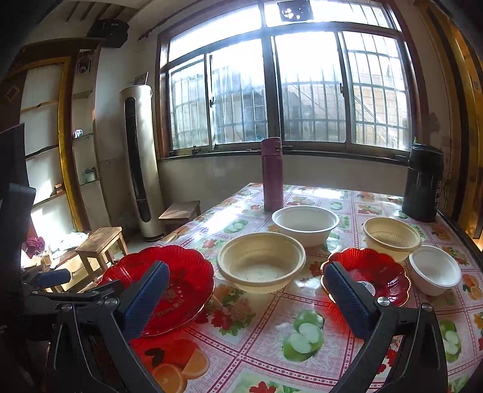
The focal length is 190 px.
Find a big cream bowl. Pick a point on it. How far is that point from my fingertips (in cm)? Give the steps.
Where the fingertips would meet: pixel (248, 259), depth ~ 12.9 cm
Big cream bowl: pixel (260, 261), depth ~ 34.6 cm
Forward = object depth - fingertip depth = 34.6 - 12.9 = 21.7 cm
Right of the fingertips ~ 2.6 cm
Down from the fingertips ~ 6.6 cm
Total distance = sqrt(forward**2 + right**2 + down**2) = sqrt(21.7**2 + 2.6**2 + 6.6**2) = 22.8 cm
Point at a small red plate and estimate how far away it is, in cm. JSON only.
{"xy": [366, 273], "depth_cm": 27.1}
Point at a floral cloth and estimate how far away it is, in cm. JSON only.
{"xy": [271, 332], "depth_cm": 19.8}
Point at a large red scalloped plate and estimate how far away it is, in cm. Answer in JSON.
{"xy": [180, 281], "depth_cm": 29.7}
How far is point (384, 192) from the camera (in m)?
1.112
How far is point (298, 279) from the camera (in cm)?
29.0
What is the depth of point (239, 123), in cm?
165.9
